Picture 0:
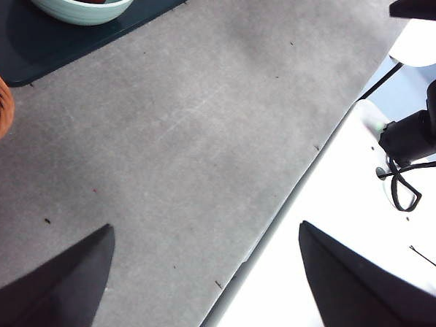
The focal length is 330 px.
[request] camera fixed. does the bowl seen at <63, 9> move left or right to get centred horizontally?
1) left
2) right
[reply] 2
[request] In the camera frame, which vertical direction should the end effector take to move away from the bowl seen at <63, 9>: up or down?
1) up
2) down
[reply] 2
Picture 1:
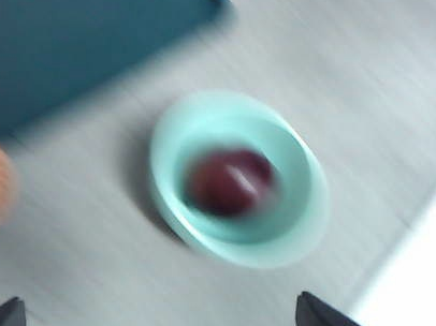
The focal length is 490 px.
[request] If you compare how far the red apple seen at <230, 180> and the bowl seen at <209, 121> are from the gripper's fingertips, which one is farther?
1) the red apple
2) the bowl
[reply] 2
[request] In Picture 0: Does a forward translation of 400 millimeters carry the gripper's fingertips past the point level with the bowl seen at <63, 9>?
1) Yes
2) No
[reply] 1
